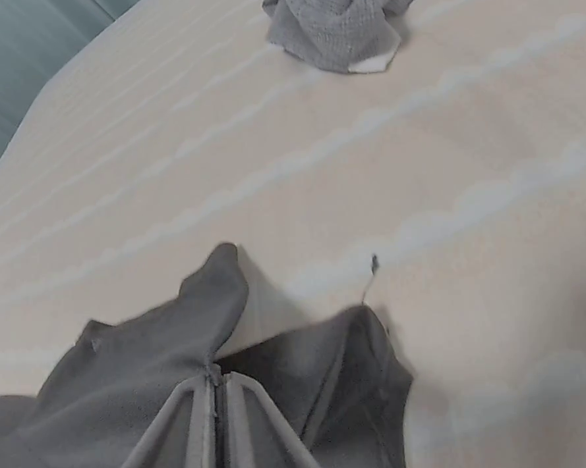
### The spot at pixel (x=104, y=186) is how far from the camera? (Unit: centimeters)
I'd estimate 31.8 cm.

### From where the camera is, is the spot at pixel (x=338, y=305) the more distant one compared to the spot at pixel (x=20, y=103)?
no

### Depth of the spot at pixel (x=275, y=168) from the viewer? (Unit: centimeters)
It's roughly 21.6 cm from the lens.

